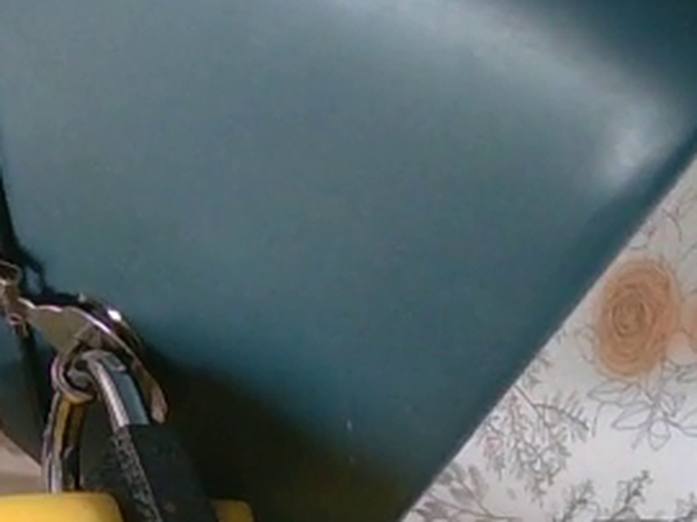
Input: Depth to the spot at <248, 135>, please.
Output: Somewhere near 0.082 meters.
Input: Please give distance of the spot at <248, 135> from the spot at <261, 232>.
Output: About 0.011 meters.
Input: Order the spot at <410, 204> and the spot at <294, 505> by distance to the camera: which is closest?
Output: The spot at <410, 204>, by the look of it.
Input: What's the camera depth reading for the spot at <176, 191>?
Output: It's about 0.093 meters away.
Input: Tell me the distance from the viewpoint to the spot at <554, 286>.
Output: Around 0.075 meters.
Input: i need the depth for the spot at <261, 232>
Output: Maybe 0.090 meters.
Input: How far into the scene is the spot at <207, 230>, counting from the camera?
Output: Looks like 0.094 meters.
